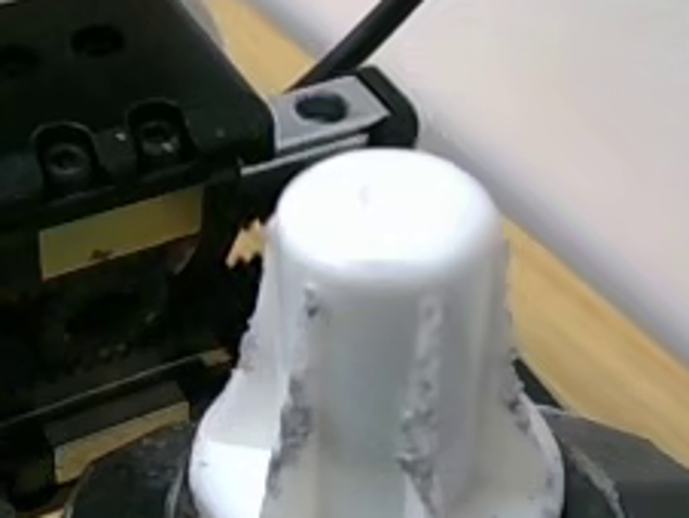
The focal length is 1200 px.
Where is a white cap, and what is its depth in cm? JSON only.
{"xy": [376, 482], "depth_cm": 7.6}
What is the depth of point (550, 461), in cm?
8.1
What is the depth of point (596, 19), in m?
0.386
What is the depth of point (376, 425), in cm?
7.4
